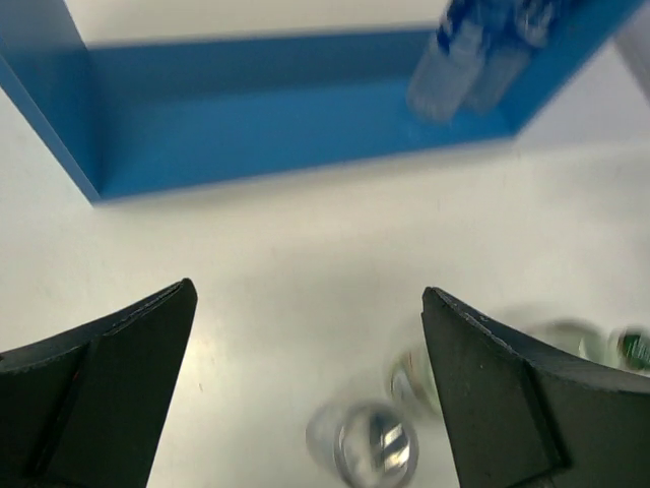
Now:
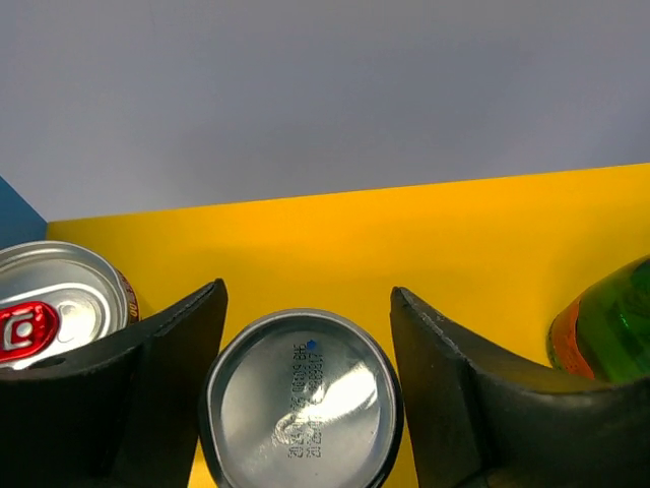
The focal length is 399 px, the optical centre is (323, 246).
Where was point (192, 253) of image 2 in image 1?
out of view
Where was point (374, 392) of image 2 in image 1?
moved
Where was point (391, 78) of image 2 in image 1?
out of view
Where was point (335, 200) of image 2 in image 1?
out of view
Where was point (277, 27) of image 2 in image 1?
out of view
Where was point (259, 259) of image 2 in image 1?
out of view
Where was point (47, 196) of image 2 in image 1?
out of view
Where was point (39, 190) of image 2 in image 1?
out of view
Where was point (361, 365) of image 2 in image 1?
moved
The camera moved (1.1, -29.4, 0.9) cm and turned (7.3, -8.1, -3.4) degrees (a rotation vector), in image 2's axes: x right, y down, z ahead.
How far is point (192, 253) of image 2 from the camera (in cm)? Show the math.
In image 1: out of view, so can't triangulate
Estimated depth ≈ 26.0 cm
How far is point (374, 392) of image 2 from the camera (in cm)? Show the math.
In image 1: it moved, so can't triangulate
Estimated depth ≈ 10.3 cm
